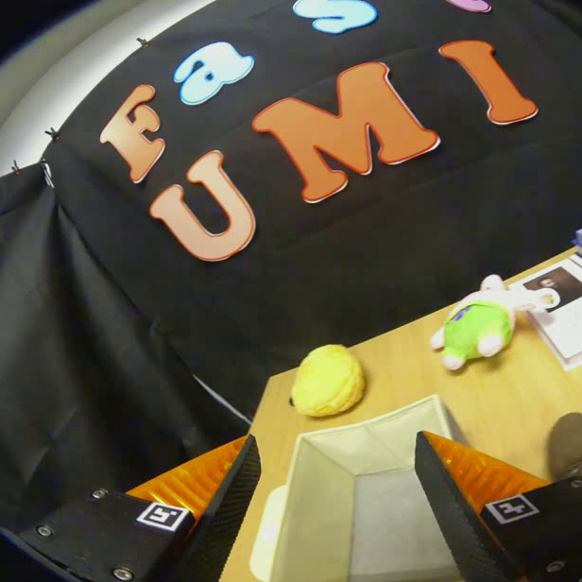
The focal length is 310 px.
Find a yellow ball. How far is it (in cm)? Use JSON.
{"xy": [328, 386], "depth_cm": 57.9}
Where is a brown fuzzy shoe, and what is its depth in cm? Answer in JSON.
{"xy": [575, 429], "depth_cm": 28.0}
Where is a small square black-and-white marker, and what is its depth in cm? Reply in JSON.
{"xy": [508, 507], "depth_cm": 6.4}
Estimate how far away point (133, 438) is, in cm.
72.7
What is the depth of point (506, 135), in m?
0.537
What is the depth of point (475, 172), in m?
0.607
